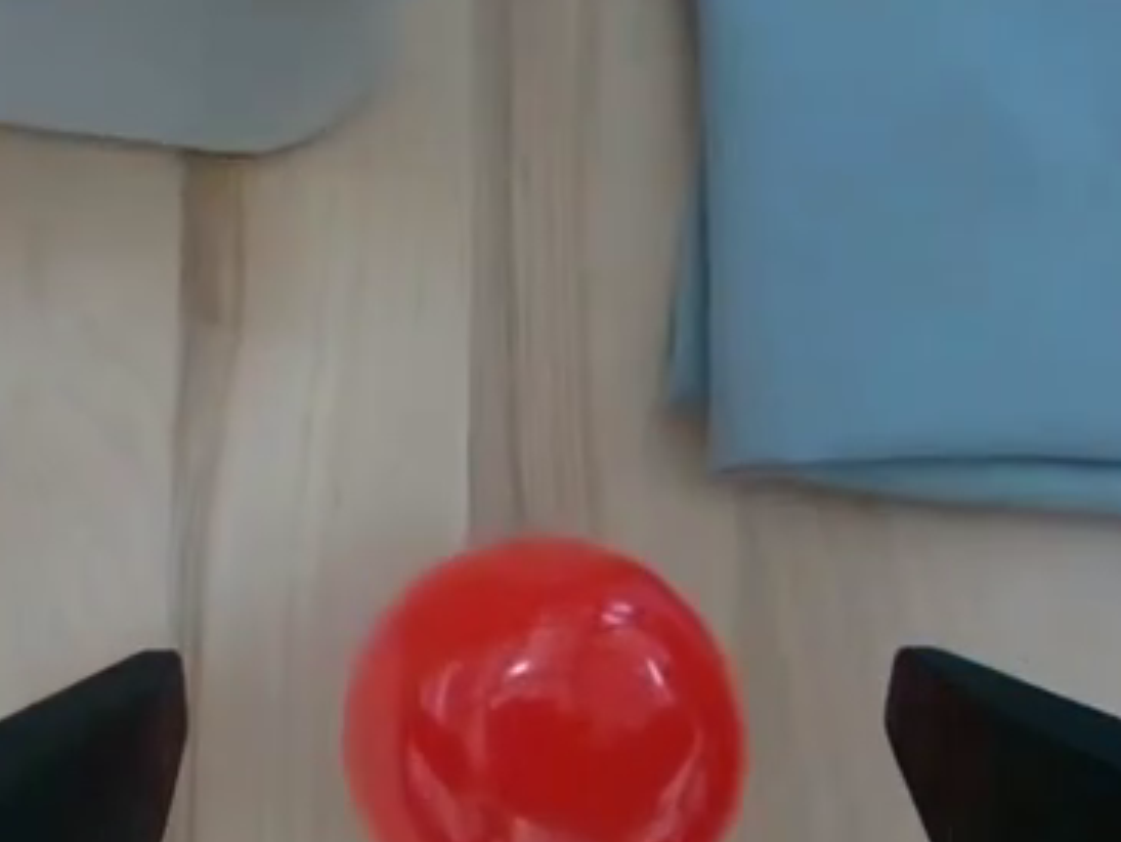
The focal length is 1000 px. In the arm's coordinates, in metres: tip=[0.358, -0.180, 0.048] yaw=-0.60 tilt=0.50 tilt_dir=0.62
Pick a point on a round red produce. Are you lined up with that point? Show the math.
Round red produce: at (539, 729)
Going straight down, the gripper lands at: (511, 694)
Offset right in the picture: about 0.003 m
Offset up in the picture: about -0.004 m
Picture right, in the arm's axes = (cos(yaw), sin(yaw)) = (cos(-0.60), sin(-0.60)) = (0.825, -0.565)
Picture up, in the arm's axes = (-sin(yaw), cos(yaw)) = (0.565, 0.825)
Move = offset right * picture right + offset up * picture up = 0.003 * (0.825, -0.565) + (-0.004) * (0.565, 0.825) = (0.000, -0.005) m
New position = tip + move = (0.358, -0.180) + (0.000, -0.005) = (0.358, -0.185) m
Length of the move = sqrt(0.000^2 + (-0.005)^2) = 0.005 m
Lined up (within 0.02 m)? 0.005 < 0.02, so yes
